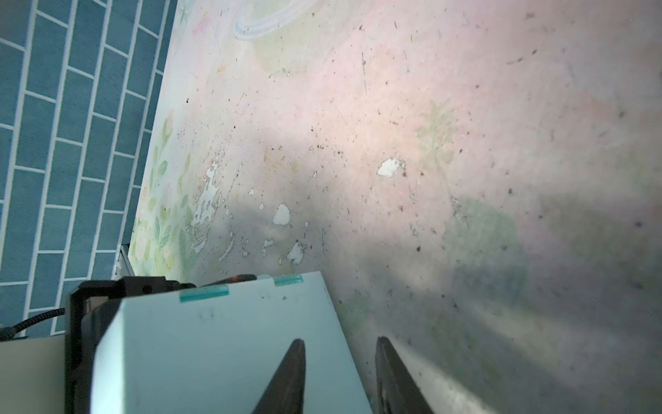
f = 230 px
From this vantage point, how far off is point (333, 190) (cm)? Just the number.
16.6
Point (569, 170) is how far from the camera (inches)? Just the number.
3.6
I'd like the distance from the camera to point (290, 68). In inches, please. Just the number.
8.4
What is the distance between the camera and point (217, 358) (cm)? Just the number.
9.7
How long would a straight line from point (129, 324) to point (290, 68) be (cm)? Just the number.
20.9
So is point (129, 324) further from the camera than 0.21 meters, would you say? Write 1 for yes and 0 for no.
0
